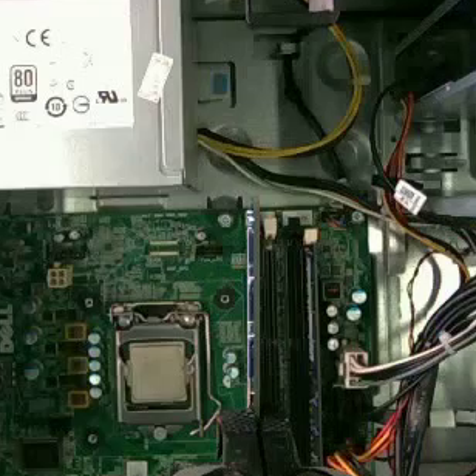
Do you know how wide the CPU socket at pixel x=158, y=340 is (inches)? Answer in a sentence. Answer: For the CPU socket at pixel x=158, y=340, the width is 2 in.
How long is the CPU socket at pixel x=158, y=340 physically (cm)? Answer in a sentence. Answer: The maximum extent of the CPU socket at pixel x=158, y=340 is roughly 7 cm.
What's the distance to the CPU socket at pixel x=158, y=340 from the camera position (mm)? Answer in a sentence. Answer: From the lens, the CPU socket at pixel x=158, y=340 is about 333 mm away.
